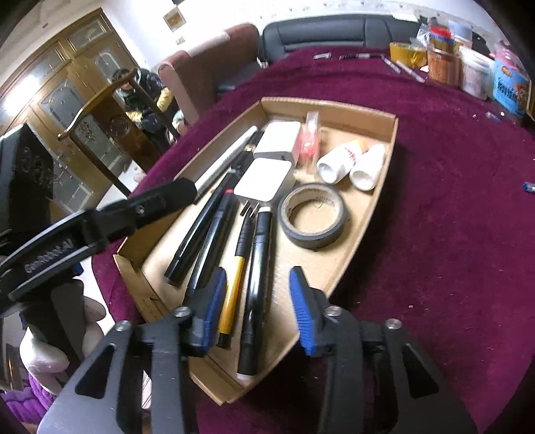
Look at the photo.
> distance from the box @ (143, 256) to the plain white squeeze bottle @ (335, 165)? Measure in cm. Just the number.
23.2
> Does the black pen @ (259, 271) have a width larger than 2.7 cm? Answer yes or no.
no
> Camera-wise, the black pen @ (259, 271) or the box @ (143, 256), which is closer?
black pen
